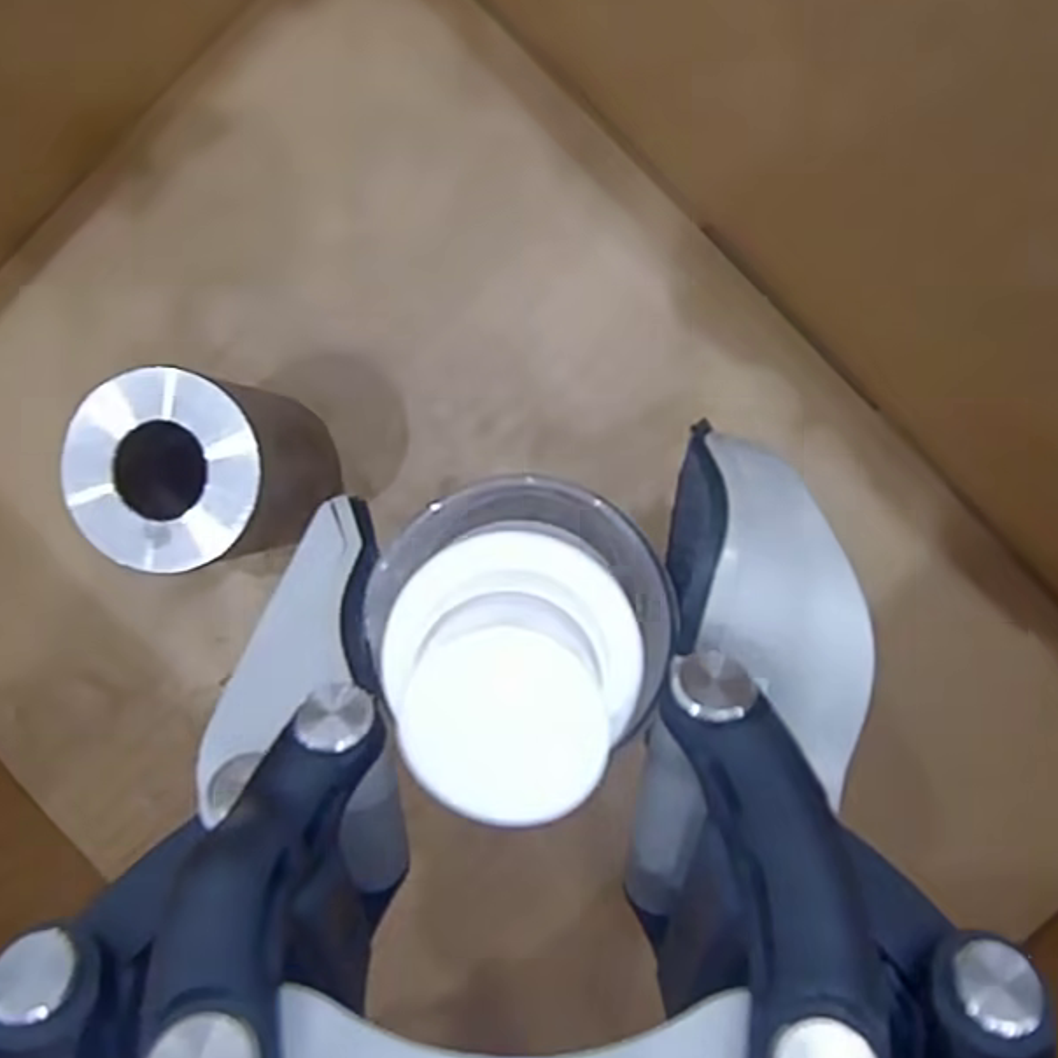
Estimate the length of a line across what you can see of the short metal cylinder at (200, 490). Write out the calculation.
Real span ≈ 3.5 cm
Edge pixels: (200, 375), (200, 566)
Apparent span = 566 − 375 = 191 px
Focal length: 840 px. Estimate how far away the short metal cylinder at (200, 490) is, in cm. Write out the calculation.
Distance from the camera = focal length × real span / apparent span = 840 × 3.5 / 191 = 15.4 cm
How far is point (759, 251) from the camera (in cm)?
17.3
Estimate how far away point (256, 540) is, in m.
0.166
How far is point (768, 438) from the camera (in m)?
0.190
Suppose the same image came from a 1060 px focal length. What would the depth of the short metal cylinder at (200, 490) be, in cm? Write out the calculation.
Distance from the camera = focal length × real span / apparent span = 1060 × 3.5 / 191 = 19.4 cm
